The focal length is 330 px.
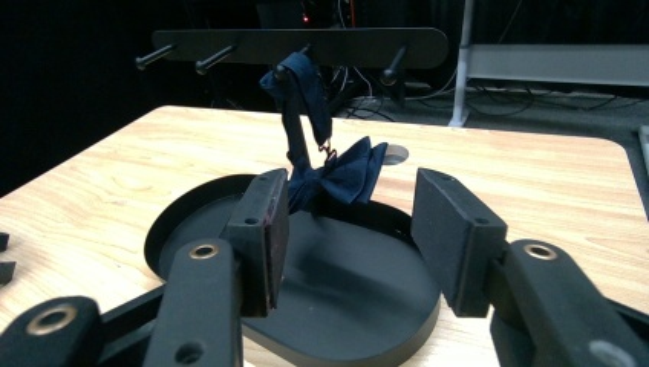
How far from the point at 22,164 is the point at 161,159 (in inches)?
31.55

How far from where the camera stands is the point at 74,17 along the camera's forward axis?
106.6 cm

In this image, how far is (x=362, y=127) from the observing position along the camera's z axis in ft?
1.646

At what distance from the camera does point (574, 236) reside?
0.289 metres

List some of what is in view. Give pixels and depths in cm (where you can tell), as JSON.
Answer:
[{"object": "black oval tray", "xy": [345, 291], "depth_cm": 28.0}, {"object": "black peg rack", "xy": [306, 48], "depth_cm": 22.4}, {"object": "dark blue bow tie", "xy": [345, 178]}]

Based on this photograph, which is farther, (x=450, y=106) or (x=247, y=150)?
(x=450, y=106)

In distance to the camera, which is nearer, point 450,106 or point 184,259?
point 184,259

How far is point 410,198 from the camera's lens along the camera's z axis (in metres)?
0.362

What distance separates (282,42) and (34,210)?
47.3 centimetres

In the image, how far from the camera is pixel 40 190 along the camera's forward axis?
515mm

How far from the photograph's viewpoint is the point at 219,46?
262 mm

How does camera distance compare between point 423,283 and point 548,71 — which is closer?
point 423,283

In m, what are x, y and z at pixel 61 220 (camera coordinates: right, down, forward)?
(-0.349, 0.050, 0.439)

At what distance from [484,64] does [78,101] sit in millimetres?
1572

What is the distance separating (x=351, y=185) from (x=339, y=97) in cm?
166.3

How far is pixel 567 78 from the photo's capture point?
4.349ft

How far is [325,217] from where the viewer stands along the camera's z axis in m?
0.353

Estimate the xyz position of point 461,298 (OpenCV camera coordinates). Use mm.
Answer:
(32, 27, 78)
